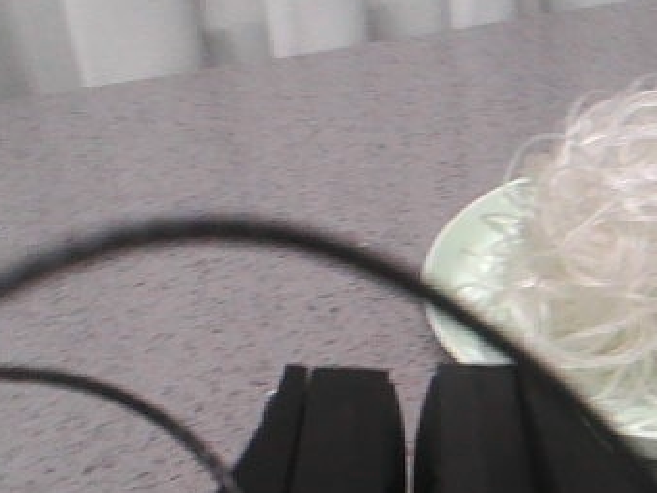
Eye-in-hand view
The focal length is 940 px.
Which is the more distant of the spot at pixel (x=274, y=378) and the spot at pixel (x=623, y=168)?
spot at pixel (x=274, y=378)
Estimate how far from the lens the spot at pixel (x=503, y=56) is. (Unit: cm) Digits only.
61.3
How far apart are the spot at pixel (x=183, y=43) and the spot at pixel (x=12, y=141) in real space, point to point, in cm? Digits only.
13.7
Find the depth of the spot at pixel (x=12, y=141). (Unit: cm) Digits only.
60.3
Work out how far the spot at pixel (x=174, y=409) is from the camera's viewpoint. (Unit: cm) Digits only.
37.0
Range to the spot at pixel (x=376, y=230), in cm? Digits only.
45.6
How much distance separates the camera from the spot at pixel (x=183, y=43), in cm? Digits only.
66.7
